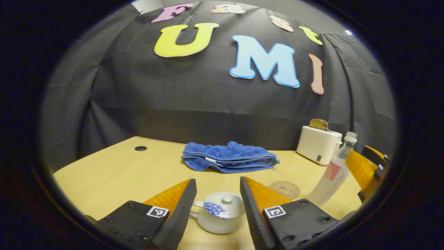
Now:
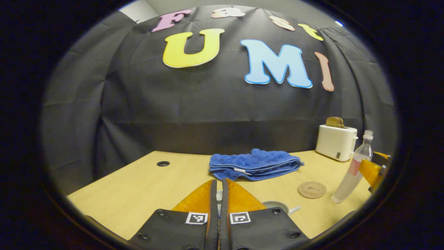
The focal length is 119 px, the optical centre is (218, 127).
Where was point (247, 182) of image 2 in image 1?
[217, 173]
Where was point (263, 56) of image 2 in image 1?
[252, 52]
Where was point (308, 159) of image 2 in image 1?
[286, 159]
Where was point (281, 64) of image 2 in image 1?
[270, 61]
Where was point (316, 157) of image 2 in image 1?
[295, 158]
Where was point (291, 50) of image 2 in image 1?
[283, 49]
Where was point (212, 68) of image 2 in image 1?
[200, 60]
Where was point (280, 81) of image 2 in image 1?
[265, 77]
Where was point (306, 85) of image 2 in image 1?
[292, 84]
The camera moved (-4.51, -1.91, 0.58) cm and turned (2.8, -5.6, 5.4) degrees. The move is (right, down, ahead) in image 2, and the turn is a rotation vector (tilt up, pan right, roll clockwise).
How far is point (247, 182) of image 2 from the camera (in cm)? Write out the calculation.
Same point in image 1: (217, 173)
Lens distortion: too large to triangulate
Depth by eye ≈ 33.1 cm
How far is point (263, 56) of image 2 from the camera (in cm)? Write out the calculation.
Same point in image 1: (252, 52)
Lens distortion: too large to triangulate
Depth by eye ≈ 47.5 cm
